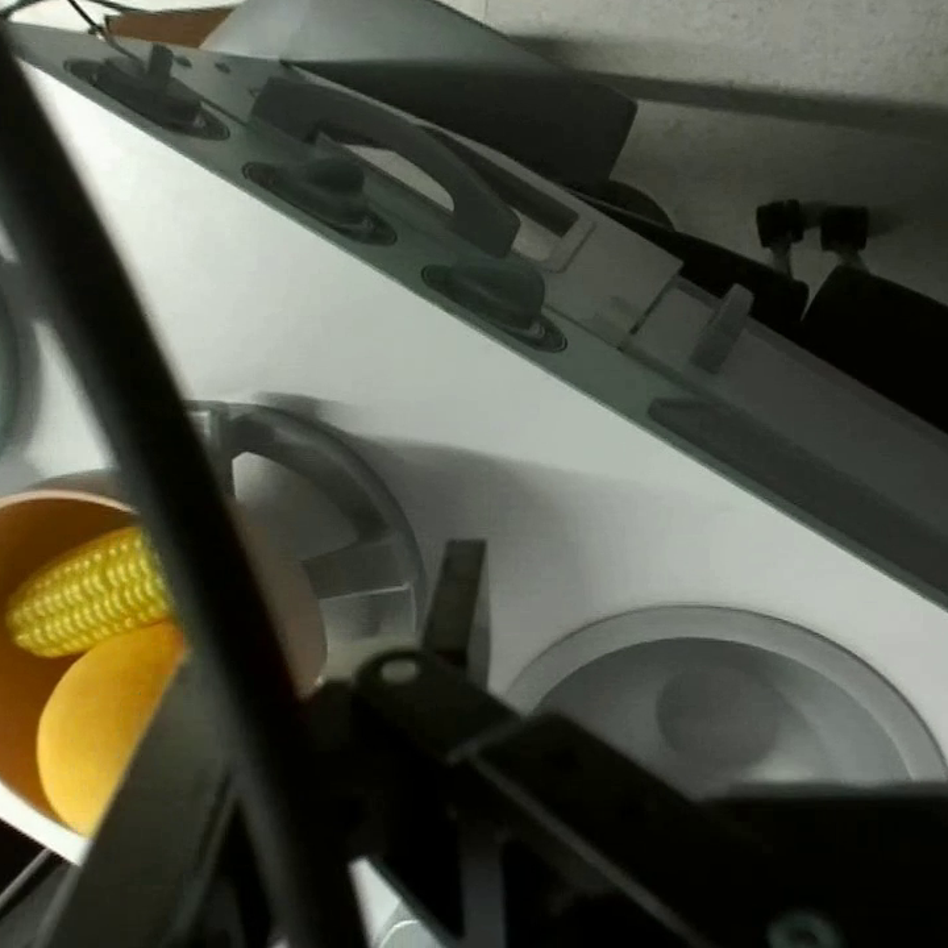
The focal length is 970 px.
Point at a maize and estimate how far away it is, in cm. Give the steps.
Position in the image: (84, 593)
Opposite edges: (68, 553), (99, 641)
Apparent size = sqrt((99 - 68)^2 + (641 - 553)^2) = 93 px
True size: about 2.9 cm
Depth = focal length * true size / apparent size = 970 * 2.9 / 93 = 30.2 cm
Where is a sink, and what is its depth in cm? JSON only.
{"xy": [728, 718], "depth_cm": 35.7}
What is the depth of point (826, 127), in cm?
108.9
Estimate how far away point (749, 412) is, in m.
0.396
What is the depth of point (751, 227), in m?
1.139
